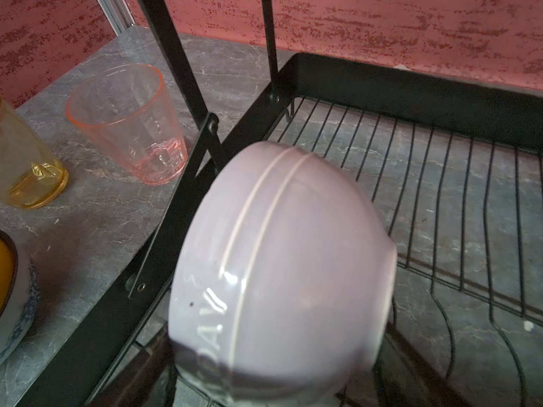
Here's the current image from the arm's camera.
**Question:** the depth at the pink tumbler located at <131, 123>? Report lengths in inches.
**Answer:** 7.6 in or so.

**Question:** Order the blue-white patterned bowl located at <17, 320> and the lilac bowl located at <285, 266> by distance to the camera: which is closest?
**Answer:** The lilac bowl is in front.

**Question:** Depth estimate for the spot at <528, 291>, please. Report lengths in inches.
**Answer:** Looks like 7.0 in.

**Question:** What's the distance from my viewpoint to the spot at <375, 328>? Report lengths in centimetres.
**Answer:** Around 7.8 cm.

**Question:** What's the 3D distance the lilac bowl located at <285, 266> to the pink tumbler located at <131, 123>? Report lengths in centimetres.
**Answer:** About 18.7 cm.

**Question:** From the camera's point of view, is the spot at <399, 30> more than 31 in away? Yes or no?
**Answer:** no

